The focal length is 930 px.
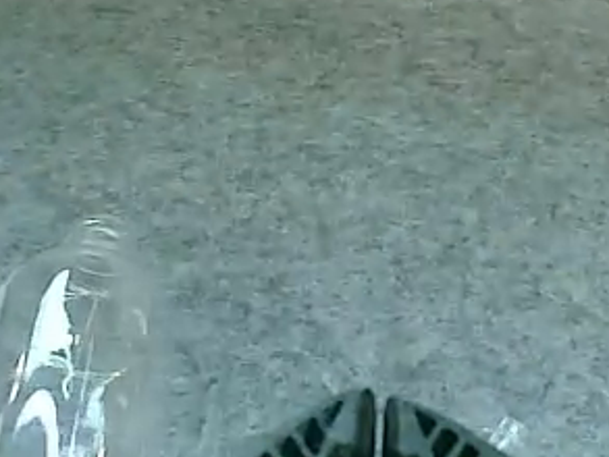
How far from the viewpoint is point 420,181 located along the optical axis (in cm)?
31.5

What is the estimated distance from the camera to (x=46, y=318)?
26.4 cm

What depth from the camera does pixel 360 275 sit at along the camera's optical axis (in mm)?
281

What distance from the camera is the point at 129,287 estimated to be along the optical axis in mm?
274

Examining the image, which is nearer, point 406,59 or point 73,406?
point 73,406

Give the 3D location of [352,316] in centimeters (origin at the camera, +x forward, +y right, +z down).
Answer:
(26.8, 1.4, 2.5)

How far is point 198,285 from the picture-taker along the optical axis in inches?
10.86

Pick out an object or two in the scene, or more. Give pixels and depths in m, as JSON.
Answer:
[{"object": "bottles", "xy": [40, 445], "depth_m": 0.233}]

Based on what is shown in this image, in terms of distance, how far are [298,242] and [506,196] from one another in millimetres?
74

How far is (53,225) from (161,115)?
2.50 inches

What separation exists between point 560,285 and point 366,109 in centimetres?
10.6

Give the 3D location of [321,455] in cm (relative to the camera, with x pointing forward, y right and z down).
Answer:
(11.4, 0.2, 2.8)

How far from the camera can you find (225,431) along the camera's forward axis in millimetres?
238

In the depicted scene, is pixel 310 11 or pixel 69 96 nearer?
pixel 69 96

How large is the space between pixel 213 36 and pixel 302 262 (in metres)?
0.131

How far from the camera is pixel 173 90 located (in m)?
0.349

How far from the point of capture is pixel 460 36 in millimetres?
388

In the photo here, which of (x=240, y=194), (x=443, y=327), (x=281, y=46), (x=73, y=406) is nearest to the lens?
(x=73, y=406)
